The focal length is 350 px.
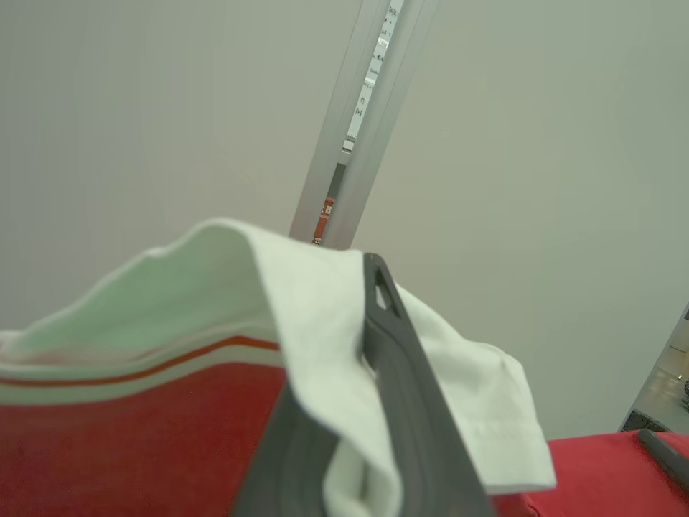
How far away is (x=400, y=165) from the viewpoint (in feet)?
1.452

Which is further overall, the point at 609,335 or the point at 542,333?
the point at 609,335

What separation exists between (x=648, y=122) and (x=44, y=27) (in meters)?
0.771

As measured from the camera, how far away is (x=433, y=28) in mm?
396

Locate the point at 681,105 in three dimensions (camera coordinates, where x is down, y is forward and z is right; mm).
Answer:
(-243, 521, 537)

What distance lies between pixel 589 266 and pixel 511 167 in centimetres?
27.8

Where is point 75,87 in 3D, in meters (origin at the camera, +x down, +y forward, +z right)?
(-0.155, 0.304, -0.243)

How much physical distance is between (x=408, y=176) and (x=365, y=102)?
0.351 ft

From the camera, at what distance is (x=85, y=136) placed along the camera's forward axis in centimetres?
31.9

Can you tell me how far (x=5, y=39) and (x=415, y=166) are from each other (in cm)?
42.2

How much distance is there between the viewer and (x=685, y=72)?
502 millimetres

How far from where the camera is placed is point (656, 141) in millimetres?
537

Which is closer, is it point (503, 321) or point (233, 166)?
point (233, 166)

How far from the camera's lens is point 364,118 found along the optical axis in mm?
408

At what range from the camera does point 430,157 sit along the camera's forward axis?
0.453 metres

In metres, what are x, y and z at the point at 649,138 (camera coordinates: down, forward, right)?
(-0.191, 0.532, 0.487)

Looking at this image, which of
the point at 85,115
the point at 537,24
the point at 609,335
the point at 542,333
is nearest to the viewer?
the point at 85,115

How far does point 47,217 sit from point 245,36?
0.261 m

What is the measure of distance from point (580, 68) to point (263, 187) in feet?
1.509

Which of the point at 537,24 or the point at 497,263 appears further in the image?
the point at 497,263

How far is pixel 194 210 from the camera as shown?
37.1cm

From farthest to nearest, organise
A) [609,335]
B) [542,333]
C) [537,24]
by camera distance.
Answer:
[609,335], [542,333], [537,24]

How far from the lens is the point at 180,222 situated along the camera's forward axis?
1.216 ft
